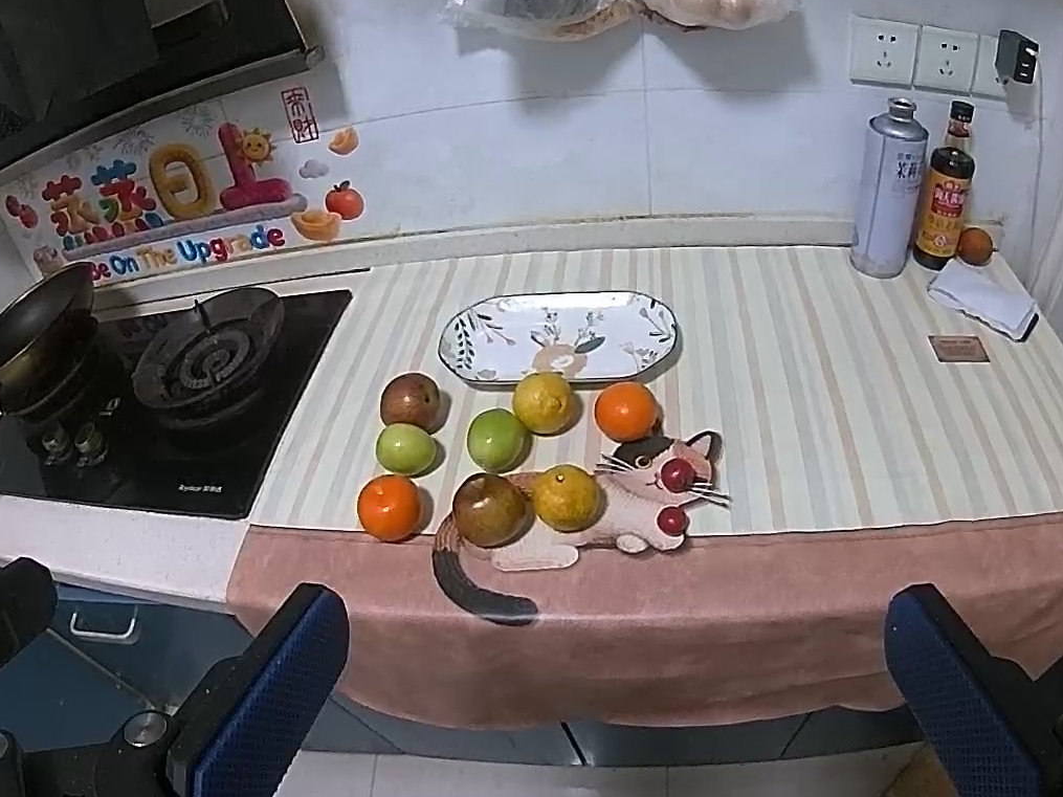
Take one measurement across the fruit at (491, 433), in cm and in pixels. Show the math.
True span ~ 6.3 cm
Edges: (476, 415), (517, 466)
Span in the image = sqrt((517 - 476)**2 + (466 - 415)**2) = 65 px
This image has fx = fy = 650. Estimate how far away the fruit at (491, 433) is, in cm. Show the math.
Depth = focal length * true span / span in the image = 650 * 6.3 / 65 = 63.0 cm
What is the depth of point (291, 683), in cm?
9.3
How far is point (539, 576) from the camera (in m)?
0.55
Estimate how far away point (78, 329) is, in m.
0.75
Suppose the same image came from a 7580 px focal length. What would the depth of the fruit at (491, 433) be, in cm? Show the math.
Depth = focal length * true span / span in the image = 7580 * 6.3 / 65 = 734.7 cm
